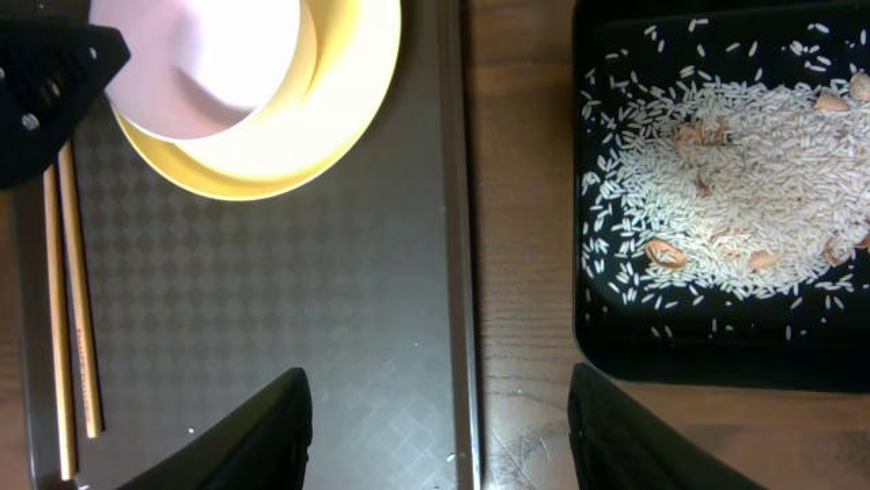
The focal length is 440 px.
> Robot, how far are your fingertips from the yellow plate at (252, 164)? Round it. Spell it out.
nine inches
> Along the direction of approach, how far does the white bowl at (224, 52) lie ahead of the tips? Round it. Spell it out.
nine inches
> What forward advance puts the fingertips level with the black tray at (748, 355)? Round it. Spell it out.
four inches
> In this picture, the white bowl at (224, 52) is left of the gripper or right?
left
